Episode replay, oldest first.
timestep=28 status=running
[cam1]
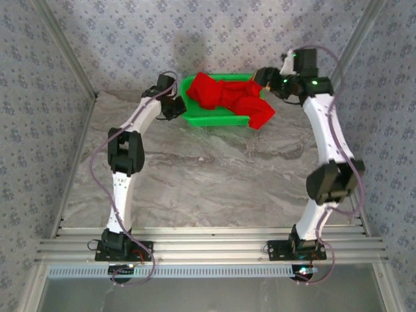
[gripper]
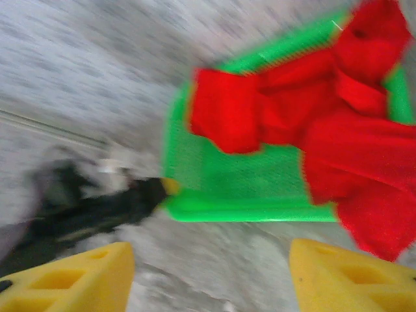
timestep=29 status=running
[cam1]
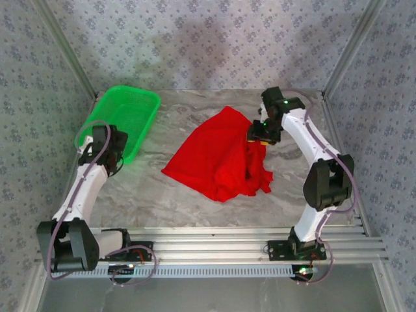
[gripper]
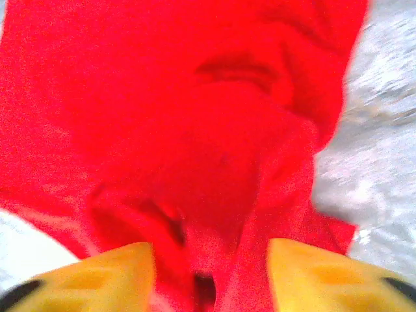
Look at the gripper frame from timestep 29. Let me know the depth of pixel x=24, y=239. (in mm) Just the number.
349
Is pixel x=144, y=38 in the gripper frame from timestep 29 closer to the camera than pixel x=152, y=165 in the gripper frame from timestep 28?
Yes.
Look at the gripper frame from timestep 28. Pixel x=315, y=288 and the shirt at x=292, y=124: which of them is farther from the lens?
shirt at x=292, y=124
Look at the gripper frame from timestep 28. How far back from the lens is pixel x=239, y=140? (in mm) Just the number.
425
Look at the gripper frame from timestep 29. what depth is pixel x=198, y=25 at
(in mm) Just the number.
207
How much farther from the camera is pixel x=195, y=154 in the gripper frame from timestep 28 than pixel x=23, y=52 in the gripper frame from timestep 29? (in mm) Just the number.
255
